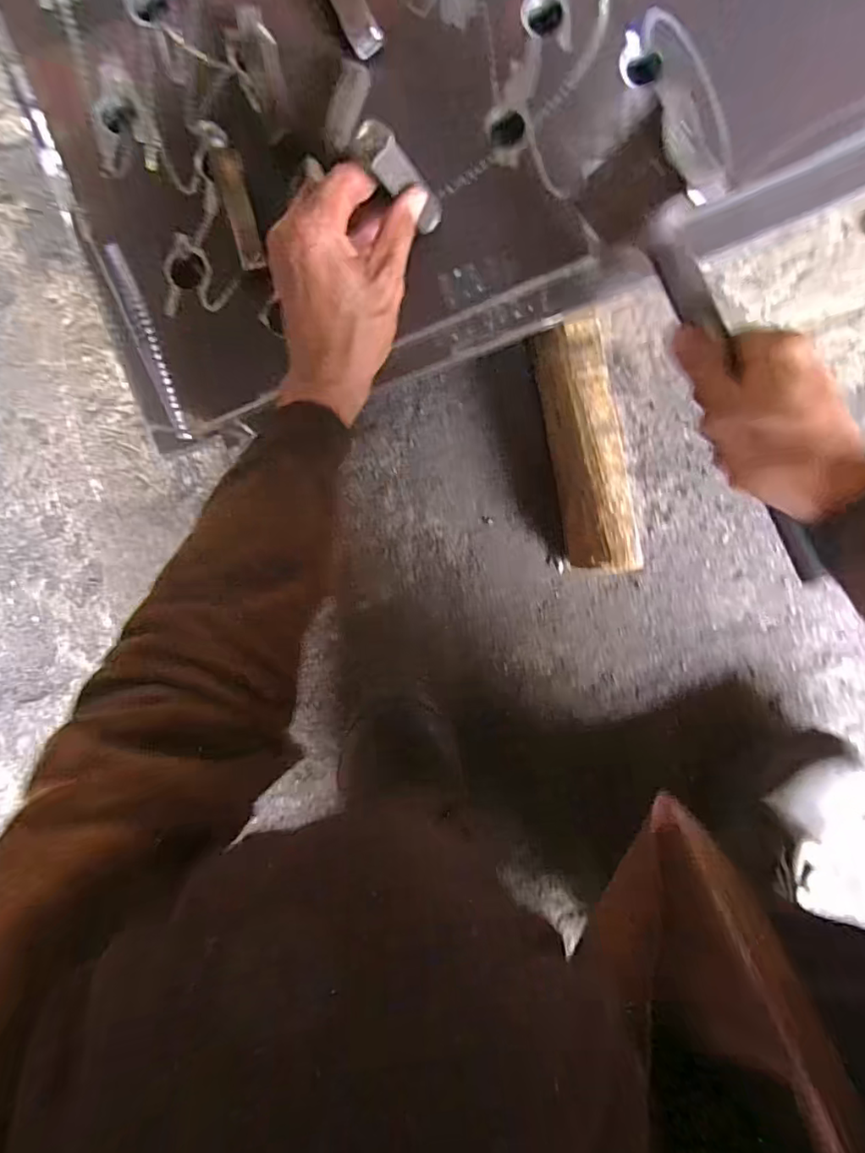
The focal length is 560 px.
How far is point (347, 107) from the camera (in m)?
0.366
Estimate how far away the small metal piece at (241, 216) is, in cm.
36.7
